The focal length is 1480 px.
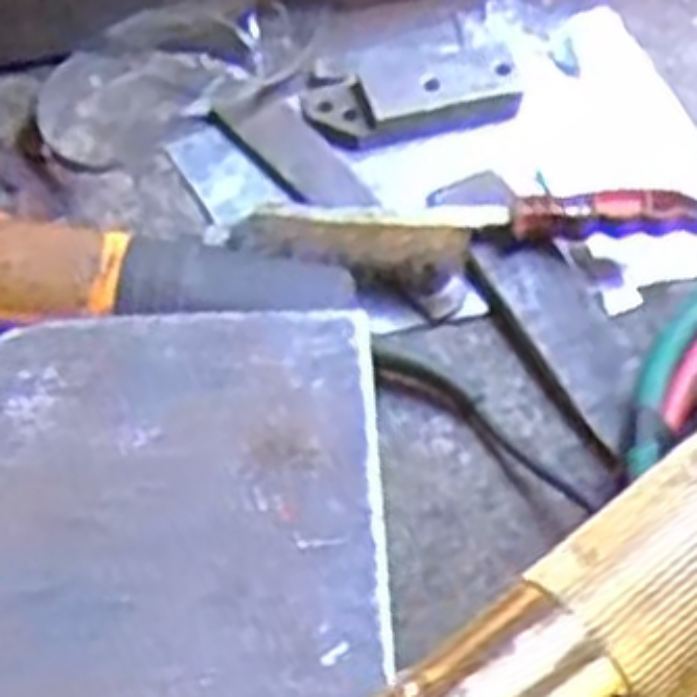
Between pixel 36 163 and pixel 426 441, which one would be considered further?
pixel 36 163

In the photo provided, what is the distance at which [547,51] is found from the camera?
0.834 meters

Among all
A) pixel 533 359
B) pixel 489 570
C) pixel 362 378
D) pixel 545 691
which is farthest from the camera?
pixel 533 359

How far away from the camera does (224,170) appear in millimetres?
794

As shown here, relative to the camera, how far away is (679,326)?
69.4 cm

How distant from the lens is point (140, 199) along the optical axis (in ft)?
2.499

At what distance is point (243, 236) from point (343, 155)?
0.326 ft

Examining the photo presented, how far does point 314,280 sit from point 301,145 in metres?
0.126

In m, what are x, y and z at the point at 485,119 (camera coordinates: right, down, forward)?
(0.074, -0.124, 0.798)

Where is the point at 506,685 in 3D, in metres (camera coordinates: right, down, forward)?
(0.020, 0.044, 0.192)

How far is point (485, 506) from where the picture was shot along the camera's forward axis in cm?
66.7

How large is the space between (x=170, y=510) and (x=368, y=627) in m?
0.060

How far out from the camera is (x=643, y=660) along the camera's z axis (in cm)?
19.1

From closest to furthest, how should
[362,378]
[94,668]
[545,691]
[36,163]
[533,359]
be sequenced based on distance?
1. [545,691]
2. [94,668]
3. [362,378]
4. [533,359]
5. [36,163]

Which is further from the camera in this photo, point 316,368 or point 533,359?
point 533,359

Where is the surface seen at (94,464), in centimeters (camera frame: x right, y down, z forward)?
(-6.6, 3.0, 39.1)

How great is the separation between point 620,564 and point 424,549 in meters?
0.458

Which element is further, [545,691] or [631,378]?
[631,378]

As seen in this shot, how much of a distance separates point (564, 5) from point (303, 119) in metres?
0.177

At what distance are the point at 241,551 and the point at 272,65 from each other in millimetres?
484

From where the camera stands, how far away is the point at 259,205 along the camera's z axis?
29.34 inches

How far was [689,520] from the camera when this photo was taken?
19.7cm

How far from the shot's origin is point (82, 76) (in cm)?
79.9
